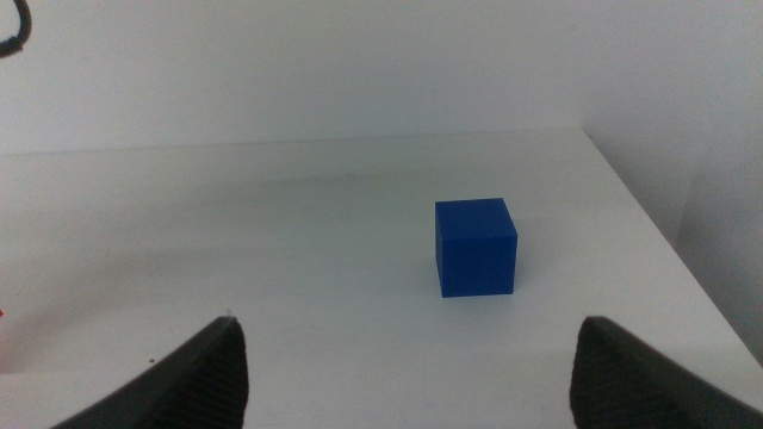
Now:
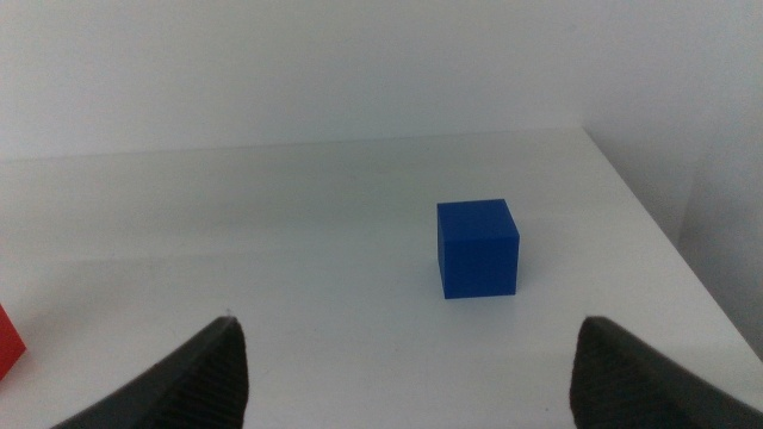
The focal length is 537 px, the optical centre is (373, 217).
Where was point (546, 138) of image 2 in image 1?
[545, 138]
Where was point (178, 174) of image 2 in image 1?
[175, 171]
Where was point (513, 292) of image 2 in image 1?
[511, 291]
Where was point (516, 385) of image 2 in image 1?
[514, 384]
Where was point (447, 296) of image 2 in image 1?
[445, 294]
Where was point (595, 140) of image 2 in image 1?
[594, 140]
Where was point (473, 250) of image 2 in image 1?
[472, 249]
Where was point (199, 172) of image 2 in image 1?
[197, 168]
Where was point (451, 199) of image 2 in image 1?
[449, 198]
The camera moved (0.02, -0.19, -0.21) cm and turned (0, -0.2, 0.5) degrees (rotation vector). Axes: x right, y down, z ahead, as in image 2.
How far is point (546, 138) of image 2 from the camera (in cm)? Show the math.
In image 1: (545, 138)
Lens distortion: small
Without the rotation = (545, 138) rotated by (0, 0.2, -0.5) degrees = (546, 136)
Disparity in y = 136 - 138 = -2 px, too small to triangulate
Depth ≈ 60.9 cm
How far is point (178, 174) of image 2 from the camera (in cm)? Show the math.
In image 1: (175, 171)
Lens distortion: small
Without the rotation = (175, 171) rotated by (0, 0.2, -0.5) degrees = (177, 173)
Disparity in x = 177 - 178 = -1 px, too small to triangulate
Depth ≈ 59.4 cm
